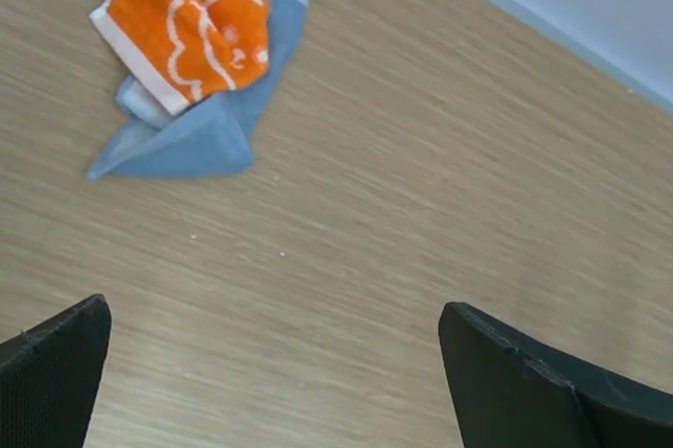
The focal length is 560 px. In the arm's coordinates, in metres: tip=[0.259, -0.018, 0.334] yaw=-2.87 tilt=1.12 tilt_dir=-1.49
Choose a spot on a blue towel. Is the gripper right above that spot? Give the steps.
Blue towel: at (204, 142)
Where the gripper would land: (136, 344)
Error right in the picture ≈ 0.039 m
Error up in the picture ≈ 0.160 m
Picture right, in the arm's axes = (cos(yaw), sin(yaw)) = (cos(-2.87), sin(-2.87)) = (-0.963, -0.268)
Picture up, in the arm's axes = (-sin(yaw), cos(yaw)) = (0.268, -0.963)
Move = error right * picture right + error up * picture up = 0.039 * (-0.963, -0.268) + 0.160 * (0.268, -0.963) = (0.005, -0.165) m
Goal = tip + move = (0.259, -0.018) + (0.005, -0.165) = (0.264, -0.183) m
Distance to move = sqrt(0.005^2 + (-0.165)^2) = 0.165 m
Lined up (within 0.02 m)? 0.165 >= 0.02, so no
